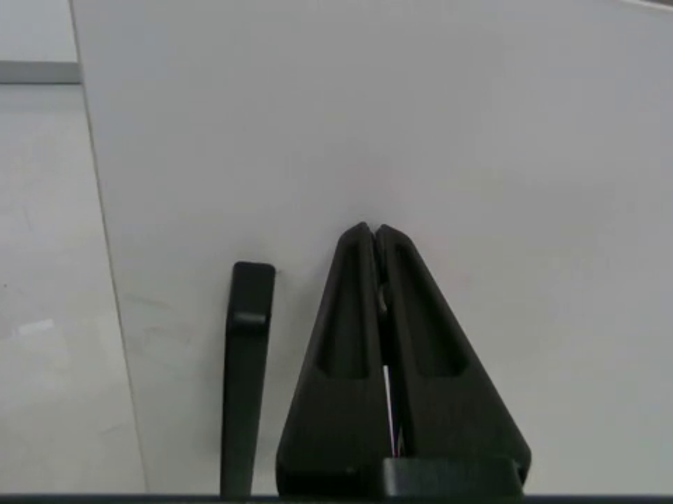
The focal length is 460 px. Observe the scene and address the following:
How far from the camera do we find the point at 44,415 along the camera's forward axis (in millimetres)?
744

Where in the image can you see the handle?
(248, 366)

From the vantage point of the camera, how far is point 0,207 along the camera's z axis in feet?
3.39

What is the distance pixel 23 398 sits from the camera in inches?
29.71

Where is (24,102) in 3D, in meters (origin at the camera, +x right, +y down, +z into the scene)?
(-0.928, -0.445, 1.375)

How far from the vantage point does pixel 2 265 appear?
93.0 cm

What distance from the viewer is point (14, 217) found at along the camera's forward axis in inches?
40.47

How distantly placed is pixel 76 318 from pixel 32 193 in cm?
40.4

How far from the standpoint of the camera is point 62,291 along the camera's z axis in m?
0.93

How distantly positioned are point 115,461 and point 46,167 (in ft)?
2.68

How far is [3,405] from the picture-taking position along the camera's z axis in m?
0.74

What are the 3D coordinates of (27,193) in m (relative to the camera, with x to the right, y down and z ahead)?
(-0.733, -0.138, 1.096)

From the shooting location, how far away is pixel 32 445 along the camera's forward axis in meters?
0.70
